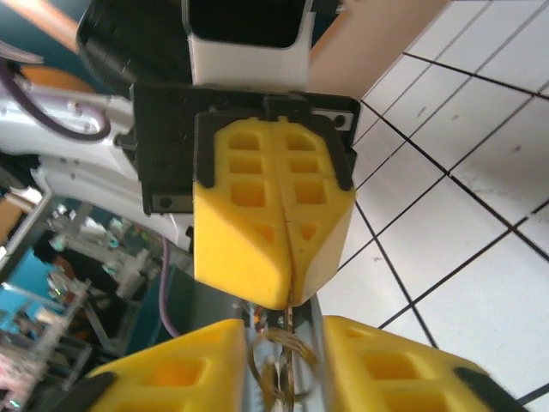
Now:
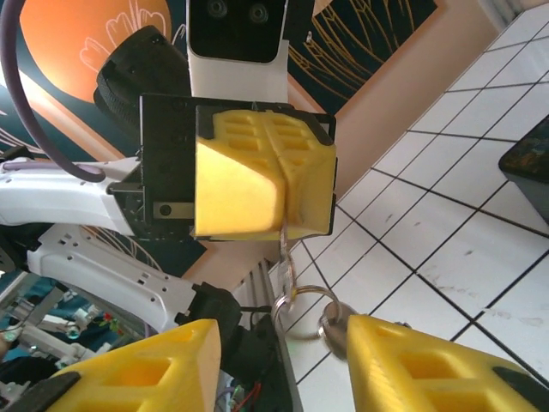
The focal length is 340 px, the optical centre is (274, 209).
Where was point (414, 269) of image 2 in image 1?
[447, 171]
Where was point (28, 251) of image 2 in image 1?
[32, 171]
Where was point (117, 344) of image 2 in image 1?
[153, 250]
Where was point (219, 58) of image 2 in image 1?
moved
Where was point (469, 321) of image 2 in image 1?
[508, 228]
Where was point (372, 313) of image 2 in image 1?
[397, 219]
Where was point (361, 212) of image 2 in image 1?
[389, 107]
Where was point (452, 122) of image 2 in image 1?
out of view
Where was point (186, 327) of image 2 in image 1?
on the gripper
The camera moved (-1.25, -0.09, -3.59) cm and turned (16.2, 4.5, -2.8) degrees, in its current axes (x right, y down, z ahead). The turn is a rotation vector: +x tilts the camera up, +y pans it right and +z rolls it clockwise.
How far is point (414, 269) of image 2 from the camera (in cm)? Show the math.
Match in image 1: (447, 171)
Lens distortion: small
Corrected for the turn = (447, 171) rotated by (-16.2, -4.5, 2.8) degrees = (416, 275)
Shift in y = 275 - 269 = 6 px, too small to triangulate
Estimated depth: about 39.5 cm
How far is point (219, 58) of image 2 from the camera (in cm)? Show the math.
Match in image 1: it moved, so can't triangulate
Estimated depth: about 16.3 cm
